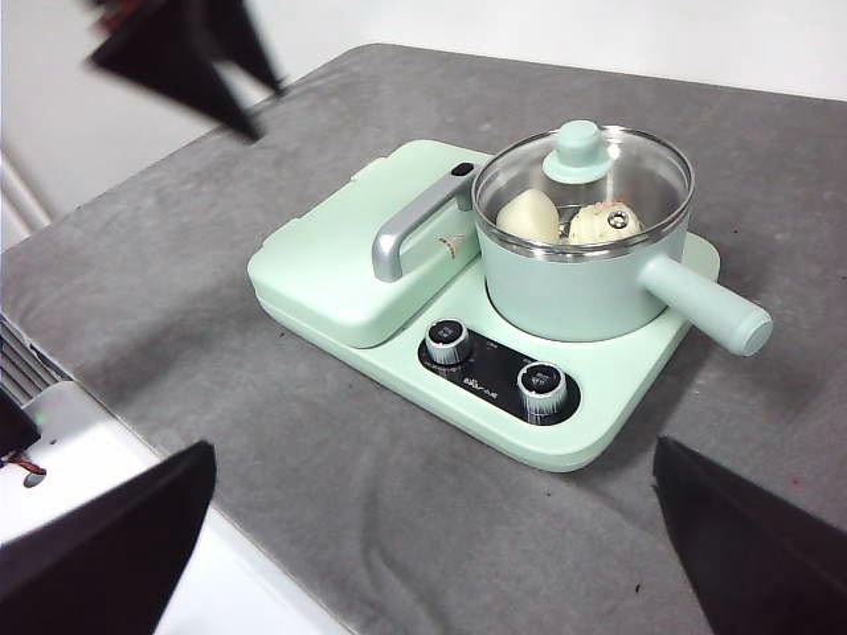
The gripper needs to line up with the small steamer located at (582,285); what side-to-side move does that take? Roughly is fine. Tell me briefly.
Answer:
From here, 101 millimetres right.
Forward gap along the tool axis between gripper tips and the small steamer located at (582,285)? Roughly is fine. Tell me briefly.
Answer:
283 millimetres in the pointing direction.
